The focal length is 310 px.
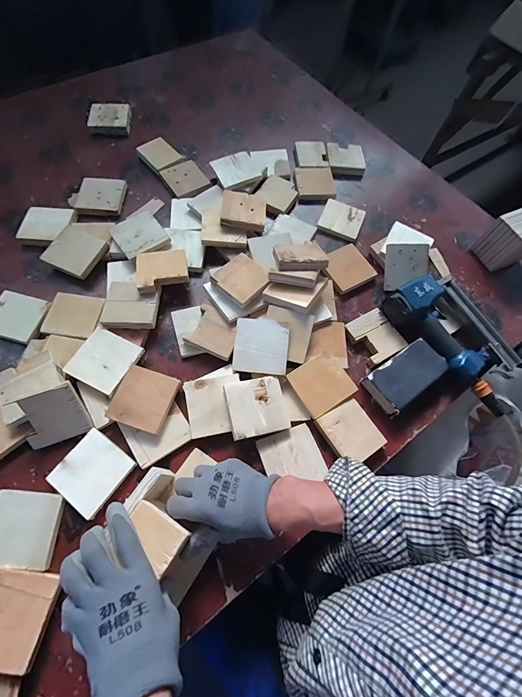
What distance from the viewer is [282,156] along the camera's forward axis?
728 millimetres

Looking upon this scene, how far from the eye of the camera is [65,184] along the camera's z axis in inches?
26.48

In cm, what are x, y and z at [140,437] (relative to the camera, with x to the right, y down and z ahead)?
(-18.5, 13.7, 47.2)

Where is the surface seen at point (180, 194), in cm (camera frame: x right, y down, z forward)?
(-17.8, -34.0, 67.7)

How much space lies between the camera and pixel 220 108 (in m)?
0.798

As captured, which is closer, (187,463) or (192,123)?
(187,463)

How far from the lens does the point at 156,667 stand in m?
0.263

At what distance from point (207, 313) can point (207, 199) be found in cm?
28.1

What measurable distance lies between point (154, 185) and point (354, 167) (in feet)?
1.536

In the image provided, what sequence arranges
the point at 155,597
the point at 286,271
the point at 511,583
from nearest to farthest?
the point at 511,583 < the point at 155,597 < the point at 286,271

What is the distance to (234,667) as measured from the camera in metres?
0.471

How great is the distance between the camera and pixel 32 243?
0.608 meters

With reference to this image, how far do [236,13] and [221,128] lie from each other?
1.164 meters

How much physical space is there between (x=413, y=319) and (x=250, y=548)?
45.5 cm

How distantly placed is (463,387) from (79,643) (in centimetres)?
61.3

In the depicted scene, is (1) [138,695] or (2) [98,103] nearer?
(1) [138,695]

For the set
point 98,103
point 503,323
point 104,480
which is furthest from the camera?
point 98,103

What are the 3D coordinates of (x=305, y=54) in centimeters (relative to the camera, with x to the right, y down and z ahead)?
(21.2, -139.2, 145.6)

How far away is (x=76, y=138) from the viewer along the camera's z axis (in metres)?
0.722

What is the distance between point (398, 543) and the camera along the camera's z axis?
1.061 feet

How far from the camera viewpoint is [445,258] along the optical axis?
66.9 cm

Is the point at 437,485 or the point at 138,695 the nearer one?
the point at 138,695

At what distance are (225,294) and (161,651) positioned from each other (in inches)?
18.05
